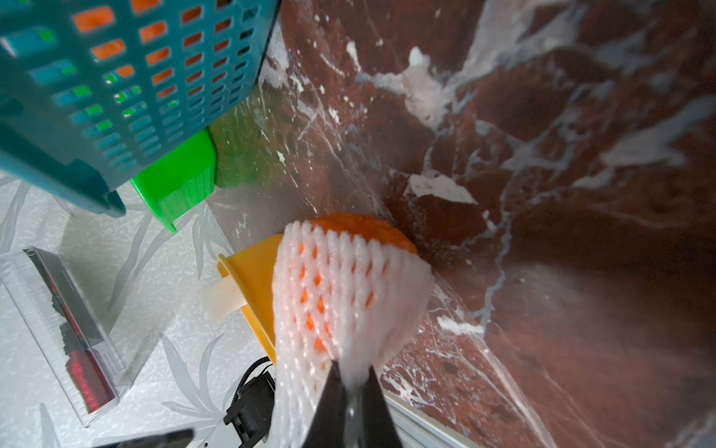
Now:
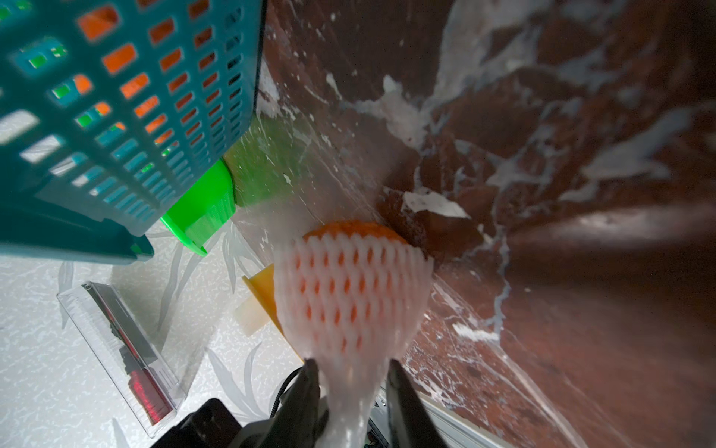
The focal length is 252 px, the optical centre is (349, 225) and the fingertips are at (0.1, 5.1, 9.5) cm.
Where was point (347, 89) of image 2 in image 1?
[368, 60]
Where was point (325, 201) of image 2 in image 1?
[320, 182]
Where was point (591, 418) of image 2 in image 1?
[562, 412]
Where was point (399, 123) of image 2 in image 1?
[419, 99]
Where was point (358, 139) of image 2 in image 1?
[370, 115]
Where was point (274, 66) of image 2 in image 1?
[289, 30]
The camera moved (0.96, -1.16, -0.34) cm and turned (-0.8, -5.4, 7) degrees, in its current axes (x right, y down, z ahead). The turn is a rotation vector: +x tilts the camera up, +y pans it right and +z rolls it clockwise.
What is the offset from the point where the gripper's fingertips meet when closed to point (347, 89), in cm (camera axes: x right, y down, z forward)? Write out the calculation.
Same point in image 1: (368, 60)
Lens distortion: small
Without the rotation = (368, 60) rotated by (0.8, 5.4, -7) degrees = (371, 51)
Parallax in y = 51 - 89 = -38 px
Pixels from centre = 51 - 225 = -174 px
Depth = (focal length · move down - pixels from centre · move ahead) / parallax = (252 · (-1.16) - (-174) · (-0.34)) / (-38) = (-292.32 - 59.16) / (-38) = -351.48 / (-38) = 9.2 cm
Right of the camera ≈ -0.1 cm
Down from the camera ≈ -4.6 cm
Offset = (right, down, depth) - fingertips = (-0.1, -4.6, 9.2) - (0.1, 5.1, 9.5) = (-0.2, -9.7, -0.3) cm
Between the fingers? no
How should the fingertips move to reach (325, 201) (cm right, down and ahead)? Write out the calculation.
Same point in image 1: (320, 182)
Lens distortion: small, but non-square pixels can throw off triangulation
Depth ≈ 16.8 cm
Right of the camera = (x - centre x) · depth / focal length = (325 - 349) · 16.8 / 252 = -1.6 cm
Down from the camera = (y - centre y) · depth / focal length = (201 - 225) · 16.8 / 252 = -1.6 cm
Offset = (right, down, depth) - fingertips = (-1.6, -1.6, 16.8) - (0.1, 5.1, 9.5) = (-1.7, -6.7, 7.3) cm
Between the fingers? no
